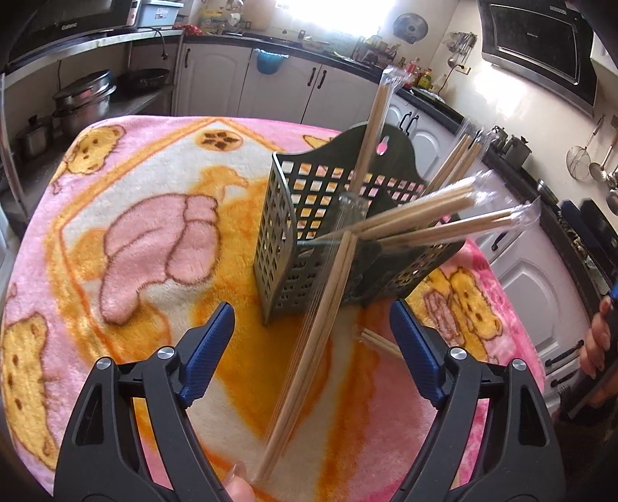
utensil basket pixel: column 305, row 232
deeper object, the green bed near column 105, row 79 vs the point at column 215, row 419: green bed not visible
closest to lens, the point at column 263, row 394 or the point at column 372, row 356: the point at column 263, row 394
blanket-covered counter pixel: column 135, row 193
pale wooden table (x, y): not found
